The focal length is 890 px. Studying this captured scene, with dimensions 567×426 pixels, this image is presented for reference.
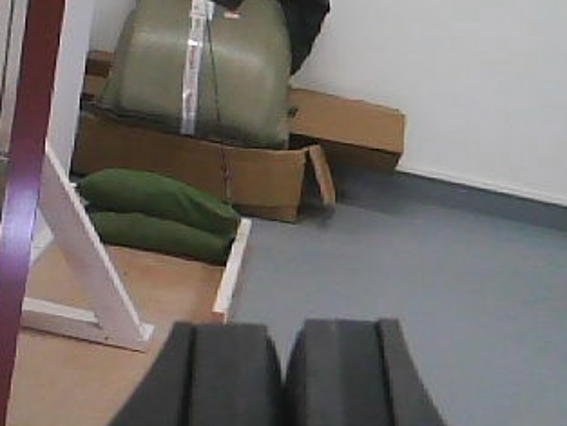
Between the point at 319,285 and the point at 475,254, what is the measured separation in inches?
29.30

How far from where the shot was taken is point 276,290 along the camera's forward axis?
2477 millimetres

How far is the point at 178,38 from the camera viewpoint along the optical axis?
112.61 inches

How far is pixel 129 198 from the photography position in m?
2.492

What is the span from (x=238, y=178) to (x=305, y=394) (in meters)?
2.823

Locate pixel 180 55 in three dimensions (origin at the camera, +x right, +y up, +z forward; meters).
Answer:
(-0.330, 0.504, 2.843)

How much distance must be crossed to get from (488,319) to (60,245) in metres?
1.266

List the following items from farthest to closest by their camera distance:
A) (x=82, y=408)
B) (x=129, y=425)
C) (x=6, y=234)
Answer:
(x=82, y=408), (x=6, y=234), (x=129, y=425)

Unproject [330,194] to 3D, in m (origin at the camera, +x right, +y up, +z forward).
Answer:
(0.158, 0.061, 3.016)

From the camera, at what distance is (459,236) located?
323.2cm

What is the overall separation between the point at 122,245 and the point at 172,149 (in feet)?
1.660

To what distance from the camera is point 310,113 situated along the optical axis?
3.173 metres

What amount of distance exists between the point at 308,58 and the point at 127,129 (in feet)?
2.735

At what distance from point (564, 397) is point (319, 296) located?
0.681m

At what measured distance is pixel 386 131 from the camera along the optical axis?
3170 mm

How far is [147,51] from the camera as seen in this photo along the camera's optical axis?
283.5 cm

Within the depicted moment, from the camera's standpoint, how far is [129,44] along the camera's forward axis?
2843mm

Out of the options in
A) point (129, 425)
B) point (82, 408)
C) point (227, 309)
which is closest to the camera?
point (129, 425)

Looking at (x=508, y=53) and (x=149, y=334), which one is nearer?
(x=149, y=334)

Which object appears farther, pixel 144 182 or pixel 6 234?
pixel 144 182

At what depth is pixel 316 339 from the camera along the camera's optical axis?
4.38 inches

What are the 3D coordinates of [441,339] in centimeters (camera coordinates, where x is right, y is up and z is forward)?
(41.5, -33.3, 239.4)

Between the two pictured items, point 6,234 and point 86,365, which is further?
point 86,365
